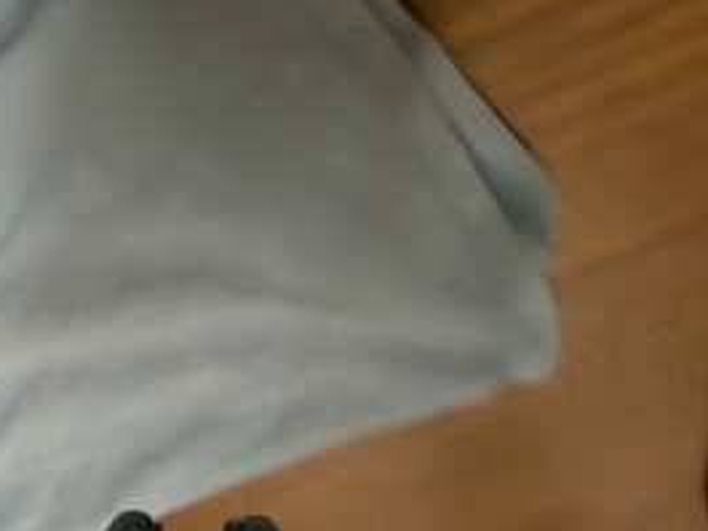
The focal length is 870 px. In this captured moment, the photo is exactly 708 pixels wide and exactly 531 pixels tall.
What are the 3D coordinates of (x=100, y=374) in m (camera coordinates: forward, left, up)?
(0.225, 0.068, -0.030)

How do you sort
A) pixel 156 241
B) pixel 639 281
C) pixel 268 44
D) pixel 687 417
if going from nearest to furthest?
pixel 268 44 → pixel 156 241 → pixel 639 281 → pixel 687 417

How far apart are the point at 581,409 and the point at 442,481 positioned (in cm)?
4.4

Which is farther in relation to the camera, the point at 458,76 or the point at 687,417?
the point at 687,417

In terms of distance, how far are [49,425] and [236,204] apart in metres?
0.088

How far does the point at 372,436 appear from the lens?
0.250 meters

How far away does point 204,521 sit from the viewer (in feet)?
0.861

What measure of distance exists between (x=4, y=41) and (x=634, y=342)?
0.571 feet

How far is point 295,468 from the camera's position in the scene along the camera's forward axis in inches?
10.00

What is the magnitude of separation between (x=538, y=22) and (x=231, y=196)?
76 mm

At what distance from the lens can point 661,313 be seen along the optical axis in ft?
0.781

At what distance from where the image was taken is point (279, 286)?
0.218 meters

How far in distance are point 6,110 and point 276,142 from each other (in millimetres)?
61

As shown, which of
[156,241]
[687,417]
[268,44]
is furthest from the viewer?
[687,417]

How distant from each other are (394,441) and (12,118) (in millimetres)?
138

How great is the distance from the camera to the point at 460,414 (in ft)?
0.818

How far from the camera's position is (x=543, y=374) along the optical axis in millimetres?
245

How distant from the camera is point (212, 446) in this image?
0.805 ft

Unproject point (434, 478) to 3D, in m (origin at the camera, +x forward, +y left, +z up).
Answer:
(0.262, -0.022, -0.062)

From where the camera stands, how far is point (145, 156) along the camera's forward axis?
7.58 inches

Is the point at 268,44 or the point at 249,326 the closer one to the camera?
the point at 268,44

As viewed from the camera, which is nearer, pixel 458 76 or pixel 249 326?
pixel 458 76

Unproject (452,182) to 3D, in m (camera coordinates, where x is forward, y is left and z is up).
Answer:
(0.208, -0.022, 0.019)
